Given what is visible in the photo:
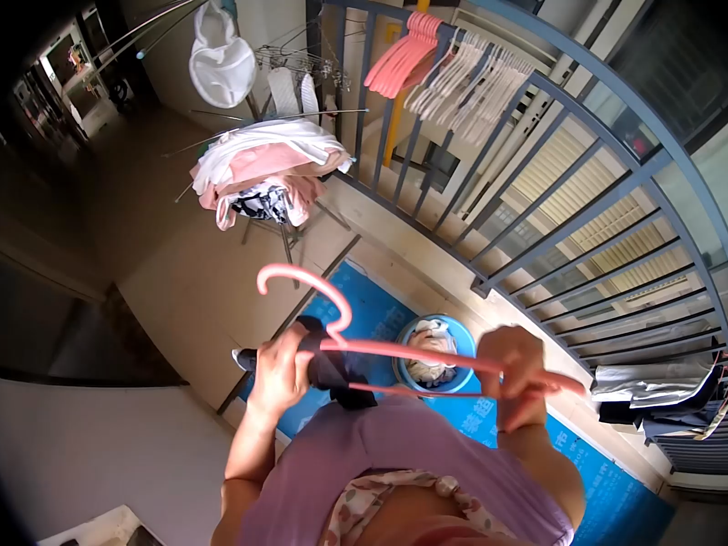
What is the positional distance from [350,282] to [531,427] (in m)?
1.21

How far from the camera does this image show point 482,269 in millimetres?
1429

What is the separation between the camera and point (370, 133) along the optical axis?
1694 millimetres

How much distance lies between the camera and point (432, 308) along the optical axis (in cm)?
143.4

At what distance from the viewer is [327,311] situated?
1395 millimetres

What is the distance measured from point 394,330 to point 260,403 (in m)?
1.14

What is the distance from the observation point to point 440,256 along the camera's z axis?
135.4 centimetres

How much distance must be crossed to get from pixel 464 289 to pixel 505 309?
24.8 cm

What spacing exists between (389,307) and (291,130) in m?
1.00

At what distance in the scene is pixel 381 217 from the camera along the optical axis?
1426 mm

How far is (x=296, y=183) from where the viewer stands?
761 mm

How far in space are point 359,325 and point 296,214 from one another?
742 mm

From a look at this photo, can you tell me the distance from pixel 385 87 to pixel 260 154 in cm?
36.3

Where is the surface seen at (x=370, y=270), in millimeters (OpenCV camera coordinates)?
(32, -11, 1471)

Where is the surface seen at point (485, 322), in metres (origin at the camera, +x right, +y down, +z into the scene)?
(0.624, 0.254, 1.338)

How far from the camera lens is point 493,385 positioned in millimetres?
196

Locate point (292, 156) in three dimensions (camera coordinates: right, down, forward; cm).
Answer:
(-19.2, -30.8, 67.9)

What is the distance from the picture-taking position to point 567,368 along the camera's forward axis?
1.20 m
